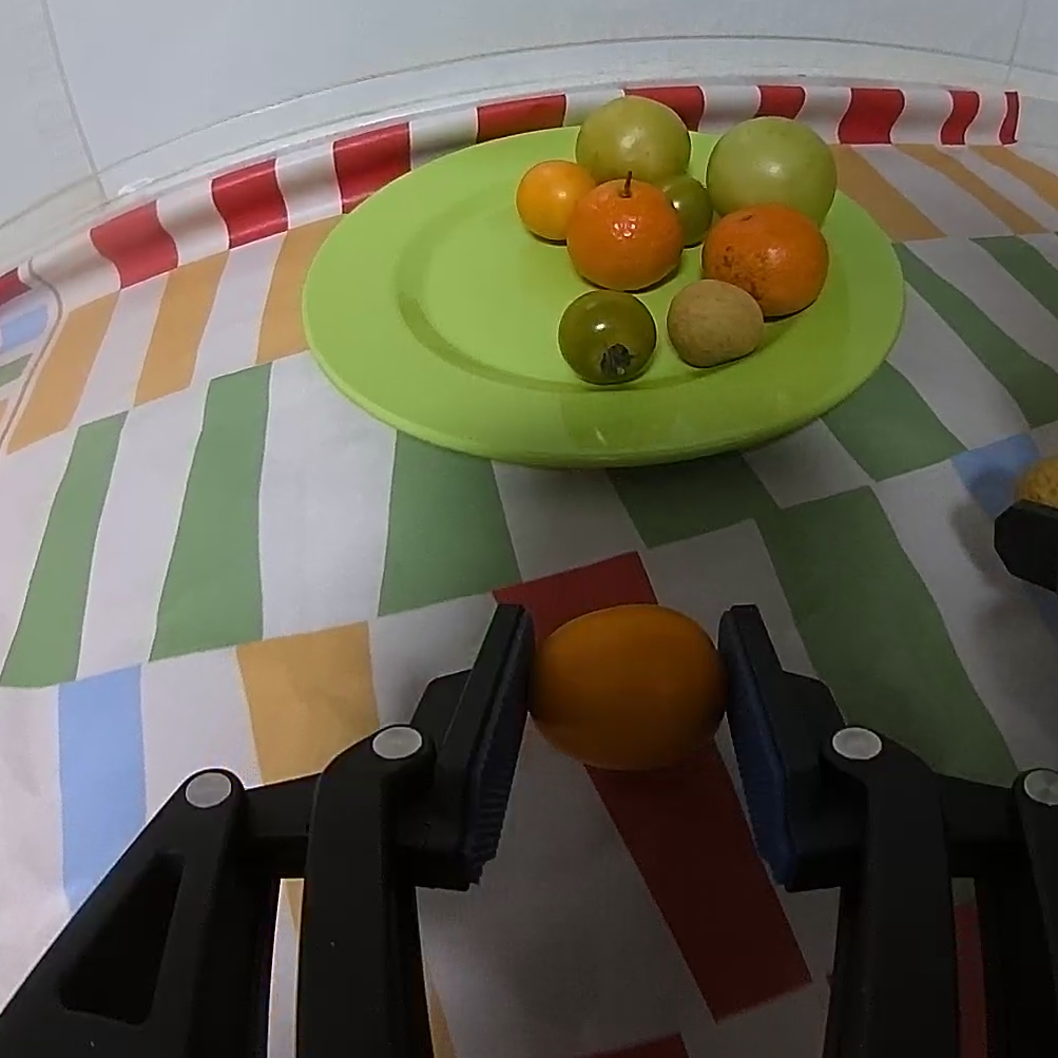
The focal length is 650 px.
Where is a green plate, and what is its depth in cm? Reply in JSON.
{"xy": [443, 290], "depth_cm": 22.5}
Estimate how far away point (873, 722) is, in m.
0.130
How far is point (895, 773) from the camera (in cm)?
6.8
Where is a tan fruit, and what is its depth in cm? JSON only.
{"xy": [714, 321], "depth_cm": 18.4}
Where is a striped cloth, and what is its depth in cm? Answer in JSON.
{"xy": [232, 501], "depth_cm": 16.8}
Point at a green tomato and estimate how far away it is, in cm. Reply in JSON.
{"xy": [607, 337], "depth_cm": 17.8}
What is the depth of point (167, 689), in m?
0.129
